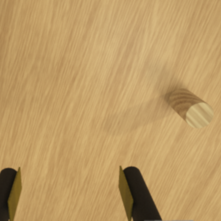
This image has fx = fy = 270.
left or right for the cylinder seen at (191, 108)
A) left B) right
B) right
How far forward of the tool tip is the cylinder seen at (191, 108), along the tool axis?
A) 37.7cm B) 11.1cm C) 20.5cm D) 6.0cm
B) 11.1cm
